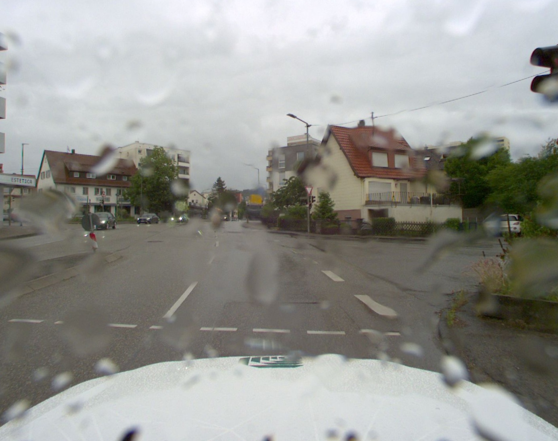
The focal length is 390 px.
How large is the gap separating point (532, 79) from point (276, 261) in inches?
359

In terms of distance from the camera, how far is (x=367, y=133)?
35.2m

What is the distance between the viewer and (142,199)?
68271mm

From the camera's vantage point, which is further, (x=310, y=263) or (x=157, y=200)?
(x=157, y=200)

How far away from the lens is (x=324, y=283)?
857 centimetres

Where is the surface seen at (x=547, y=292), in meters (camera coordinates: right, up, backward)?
(3.44, -0.91, -5.18)

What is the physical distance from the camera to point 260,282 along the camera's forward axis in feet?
28.2

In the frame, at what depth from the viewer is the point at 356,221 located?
103 ft

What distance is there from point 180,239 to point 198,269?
11138 millimetres

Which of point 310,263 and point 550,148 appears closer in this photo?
point 310,263

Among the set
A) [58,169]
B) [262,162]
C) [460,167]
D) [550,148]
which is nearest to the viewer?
[550,148]

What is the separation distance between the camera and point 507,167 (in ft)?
100

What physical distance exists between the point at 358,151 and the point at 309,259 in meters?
21.9

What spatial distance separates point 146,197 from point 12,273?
63.4m

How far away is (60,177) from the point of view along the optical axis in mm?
67245

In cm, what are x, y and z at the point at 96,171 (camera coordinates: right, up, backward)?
(-3448, 903, -7181)

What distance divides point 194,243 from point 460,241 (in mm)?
13966

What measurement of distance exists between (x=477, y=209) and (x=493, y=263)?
36.3 metres

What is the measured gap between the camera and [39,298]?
6816 mm

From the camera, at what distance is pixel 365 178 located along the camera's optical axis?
3073cm

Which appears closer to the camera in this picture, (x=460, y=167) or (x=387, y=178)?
(x=387, y=178)

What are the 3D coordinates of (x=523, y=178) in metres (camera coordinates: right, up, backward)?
(16.50, 2.84, -26.92)

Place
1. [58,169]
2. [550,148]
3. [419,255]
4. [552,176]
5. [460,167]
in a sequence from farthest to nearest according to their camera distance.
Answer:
[58,169] → [460,167] → [550,148] → [552,176] → [419,255]
